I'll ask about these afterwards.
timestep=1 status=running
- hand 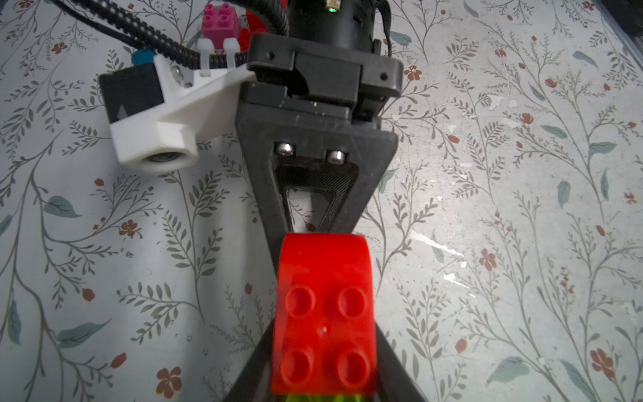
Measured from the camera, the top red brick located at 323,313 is 7.1 cm away.
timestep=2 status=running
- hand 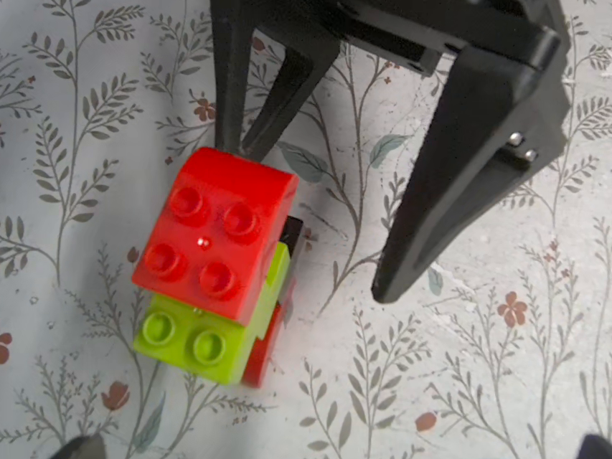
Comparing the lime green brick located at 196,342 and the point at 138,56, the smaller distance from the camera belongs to the lime green brick located at 196,342.
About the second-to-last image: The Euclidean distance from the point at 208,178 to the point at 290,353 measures 16.2 cm.
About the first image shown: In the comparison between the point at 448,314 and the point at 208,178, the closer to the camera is the point at 448,314.
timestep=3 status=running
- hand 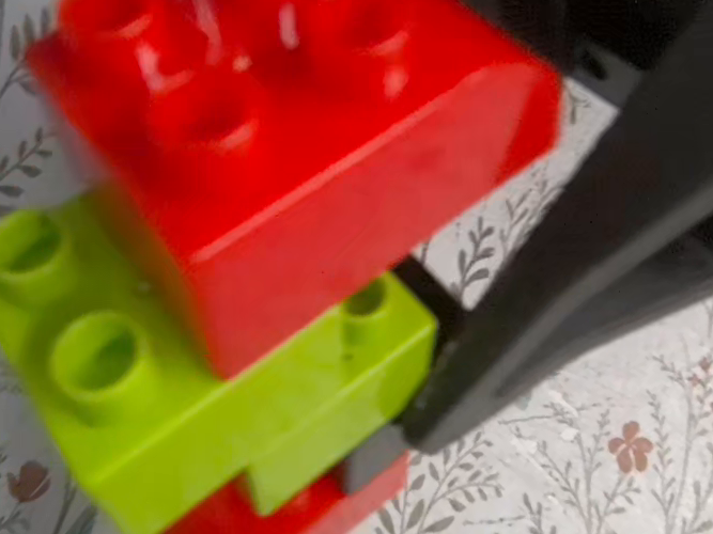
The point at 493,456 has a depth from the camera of 21.8 cm.
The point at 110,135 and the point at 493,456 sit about 17.7 cm from each other.
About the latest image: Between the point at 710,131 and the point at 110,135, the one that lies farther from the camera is the point at 710,131.
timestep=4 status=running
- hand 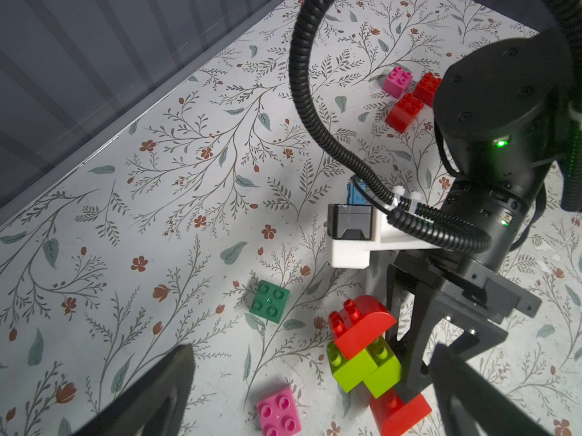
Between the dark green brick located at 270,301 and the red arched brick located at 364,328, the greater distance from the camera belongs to the dark green brick.
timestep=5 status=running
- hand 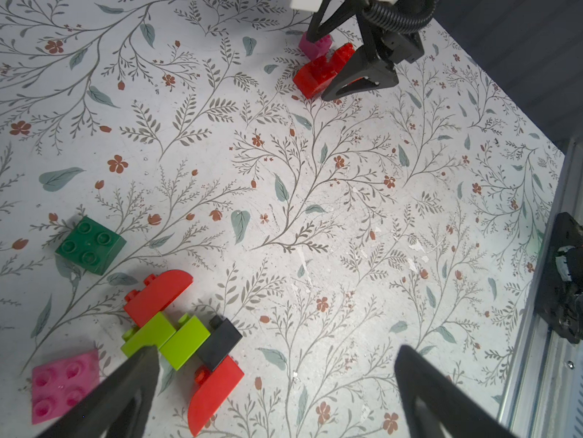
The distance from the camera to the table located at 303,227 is 27.0 cm.
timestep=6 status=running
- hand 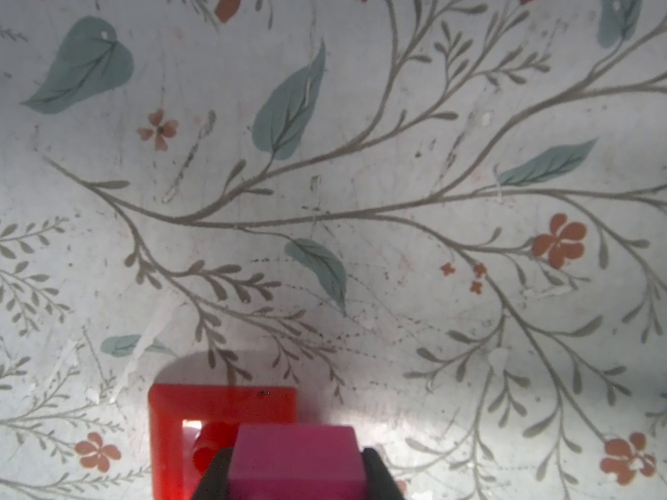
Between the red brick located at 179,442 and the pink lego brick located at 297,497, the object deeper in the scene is the red brick.
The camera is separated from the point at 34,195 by 9.8 cm.
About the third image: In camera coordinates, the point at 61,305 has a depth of 7.4 cm.
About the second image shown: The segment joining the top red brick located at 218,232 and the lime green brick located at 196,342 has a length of 3.0 cm.
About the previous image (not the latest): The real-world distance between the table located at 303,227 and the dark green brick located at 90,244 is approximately 19.2 cm.
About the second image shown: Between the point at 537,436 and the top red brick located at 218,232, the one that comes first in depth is the top red brick located at 218,232.
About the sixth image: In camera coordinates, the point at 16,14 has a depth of 9.2 cm.
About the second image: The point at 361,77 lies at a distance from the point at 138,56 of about 12.7 cm.
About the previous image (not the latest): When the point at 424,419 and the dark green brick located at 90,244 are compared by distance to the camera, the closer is the point at 424,419.
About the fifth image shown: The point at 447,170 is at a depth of 38.3 cm.
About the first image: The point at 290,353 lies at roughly 6.7 cm from the camera.
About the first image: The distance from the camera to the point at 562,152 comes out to 20.3 cm.
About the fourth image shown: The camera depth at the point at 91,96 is 33.3 cm.
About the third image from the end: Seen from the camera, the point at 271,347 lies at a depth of 24.9 cm.
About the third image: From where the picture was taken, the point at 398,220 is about 7.8 cm away.
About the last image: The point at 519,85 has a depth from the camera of 11.1 cm.
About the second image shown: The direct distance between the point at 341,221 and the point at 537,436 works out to 12.2 cm.
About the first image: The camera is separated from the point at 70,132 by 20.3 cm.
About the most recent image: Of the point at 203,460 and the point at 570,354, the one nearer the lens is the point at 203,460.
